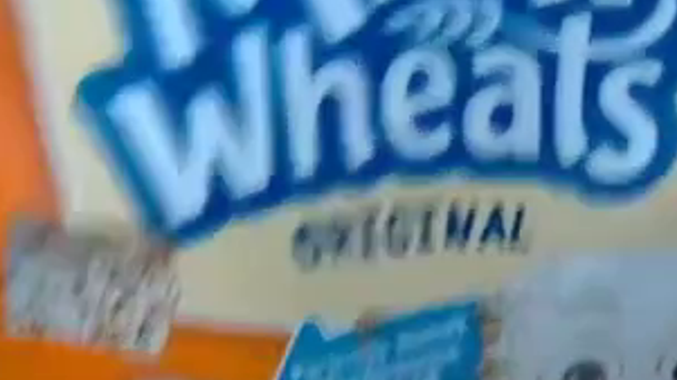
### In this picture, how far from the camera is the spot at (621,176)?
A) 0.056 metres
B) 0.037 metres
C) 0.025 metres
A

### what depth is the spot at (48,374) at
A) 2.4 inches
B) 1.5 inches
A

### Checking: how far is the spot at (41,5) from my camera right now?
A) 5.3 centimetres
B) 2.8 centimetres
A

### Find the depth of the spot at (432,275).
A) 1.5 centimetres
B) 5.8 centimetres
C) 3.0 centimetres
B

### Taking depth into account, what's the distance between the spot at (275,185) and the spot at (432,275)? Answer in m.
0.014 metres

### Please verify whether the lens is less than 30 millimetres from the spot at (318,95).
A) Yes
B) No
B

